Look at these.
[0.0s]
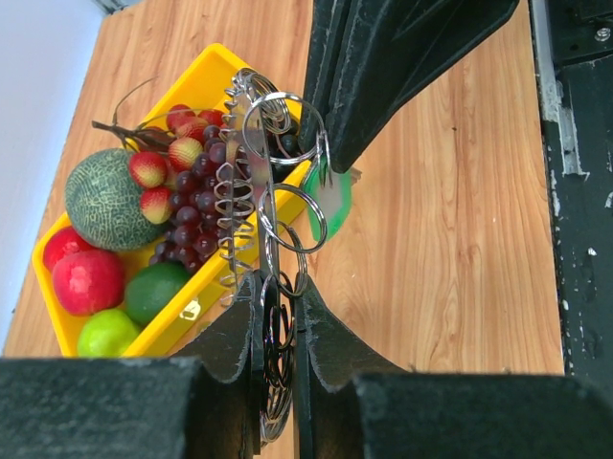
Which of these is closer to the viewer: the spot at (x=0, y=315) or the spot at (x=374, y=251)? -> the spot at (x=374, y=251)
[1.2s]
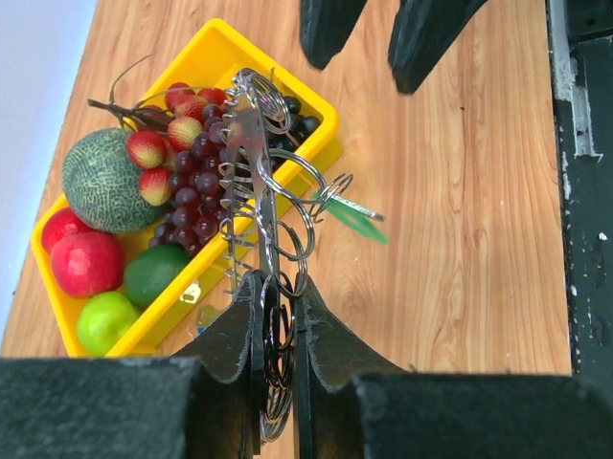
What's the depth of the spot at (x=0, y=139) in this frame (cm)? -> about 61.7 centimetres
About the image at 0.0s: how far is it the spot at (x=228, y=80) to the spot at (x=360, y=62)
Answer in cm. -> about 46.0 centimetres
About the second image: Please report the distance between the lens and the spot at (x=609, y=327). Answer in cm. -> about 28.7 centimetres
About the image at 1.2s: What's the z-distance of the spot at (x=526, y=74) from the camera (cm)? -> about 36.6 centimetres
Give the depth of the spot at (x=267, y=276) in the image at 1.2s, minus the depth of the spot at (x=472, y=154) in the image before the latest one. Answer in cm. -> -26.0 centimetres
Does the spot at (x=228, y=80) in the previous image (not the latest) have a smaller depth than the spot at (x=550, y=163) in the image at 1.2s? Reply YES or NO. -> NO
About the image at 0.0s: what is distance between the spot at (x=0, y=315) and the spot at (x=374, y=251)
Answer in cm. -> about 59.1 centimetres
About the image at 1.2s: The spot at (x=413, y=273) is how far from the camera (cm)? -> about 35.6 centimetres
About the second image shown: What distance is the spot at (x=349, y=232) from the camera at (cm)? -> about 39.3 centimetres
